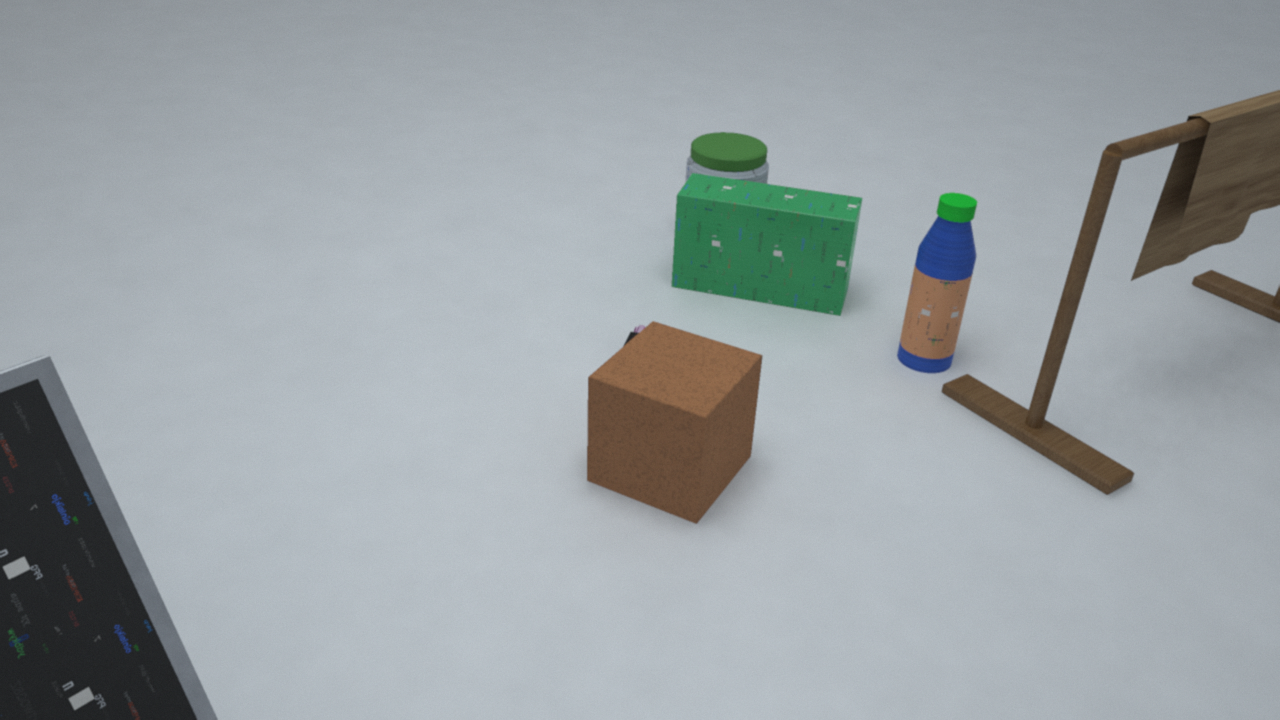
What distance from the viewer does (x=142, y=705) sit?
0.523m

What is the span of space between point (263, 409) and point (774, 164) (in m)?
0.735

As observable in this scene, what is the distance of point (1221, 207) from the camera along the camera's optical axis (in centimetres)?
80.6

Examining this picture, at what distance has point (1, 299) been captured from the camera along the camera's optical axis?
0.951 m

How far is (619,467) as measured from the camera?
733 millimetres

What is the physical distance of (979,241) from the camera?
1.134 m

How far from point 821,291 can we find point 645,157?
42.3 centimetres

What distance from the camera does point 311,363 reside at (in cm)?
87.8

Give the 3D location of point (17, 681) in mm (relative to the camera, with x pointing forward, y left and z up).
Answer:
(485, 292, -151)

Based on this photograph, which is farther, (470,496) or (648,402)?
(470,496)

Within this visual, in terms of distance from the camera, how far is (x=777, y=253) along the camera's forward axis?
0.966 meters

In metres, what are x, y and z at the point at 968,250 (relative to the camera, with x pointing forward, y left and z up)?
(0.844, -0.269, 0.090)

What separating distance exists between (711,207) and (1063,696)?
0.525 m

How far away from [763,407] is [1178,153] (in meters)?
0.365

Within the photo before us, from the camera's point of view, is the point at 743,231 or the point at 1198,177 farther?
the point at 743,231

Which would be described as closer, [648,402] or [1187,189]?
[648,402]

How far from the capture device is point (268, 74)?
60.81 inches
